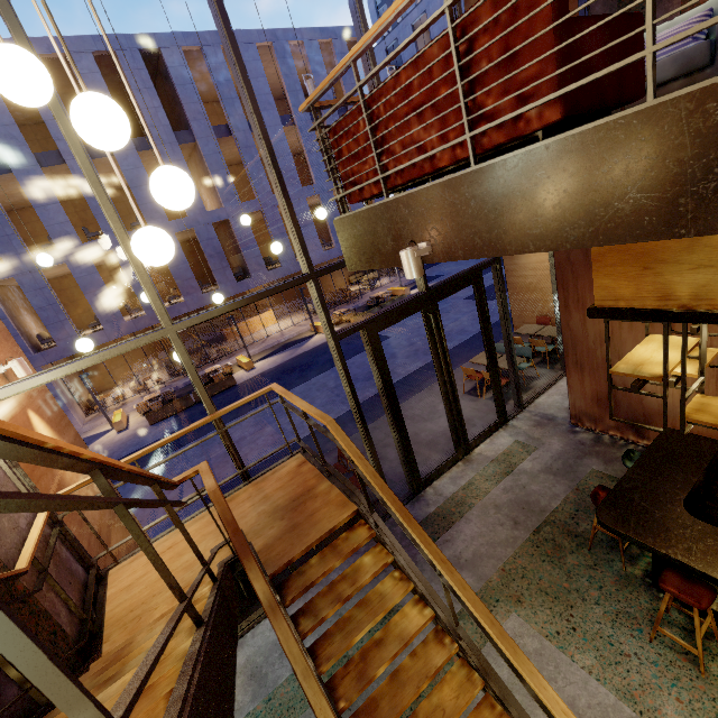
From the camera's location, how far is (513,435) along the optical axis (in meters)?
7.75

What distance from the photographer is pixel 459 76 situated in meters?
2.26

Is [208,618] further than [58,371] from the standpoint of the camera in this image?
No

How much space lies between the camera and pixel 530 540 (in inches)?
216

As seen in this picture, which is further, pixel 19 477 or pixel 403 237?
pixel 19 477

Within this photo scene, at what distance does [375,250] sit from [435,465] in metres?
5.38

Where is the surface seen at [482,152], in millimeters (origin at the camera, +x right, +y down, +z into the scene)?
(861, -1438, 2494)

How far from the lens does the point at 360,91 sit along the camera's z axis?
299 cm

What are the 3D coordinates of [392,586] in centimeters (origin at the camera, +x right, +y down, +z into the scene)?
(33, 225, 356)

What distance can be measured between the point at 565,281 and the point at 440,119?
4.83 metres

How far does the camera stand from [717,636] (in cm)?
376

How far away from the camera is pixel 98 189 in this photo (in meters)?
3.74

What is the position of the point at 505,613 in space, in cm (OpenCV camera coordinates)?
(191, 331, 468)

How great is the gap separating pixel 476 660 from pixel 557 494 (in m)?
3.77

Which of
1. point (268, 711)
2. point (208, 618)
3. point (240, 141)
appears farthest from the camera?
point (240, 141)

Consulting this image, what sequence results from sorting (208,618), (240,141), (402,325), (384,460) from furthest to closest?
(240,141) > (402,325) > (384,460) > (208,618)

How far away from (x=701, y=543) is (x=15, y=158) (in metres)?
24.0

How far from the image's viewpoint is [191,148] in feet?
65.2

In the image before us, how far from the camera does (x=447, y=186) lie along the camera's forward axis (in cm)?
265

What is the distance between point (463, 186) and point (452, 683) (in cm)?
408

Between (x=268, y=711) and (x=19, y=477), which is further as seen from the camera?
(x=268, y=711)

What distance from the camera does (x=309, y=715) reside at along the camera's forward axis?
14.1 feet

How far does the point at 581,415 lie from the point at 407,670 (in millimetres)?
5980
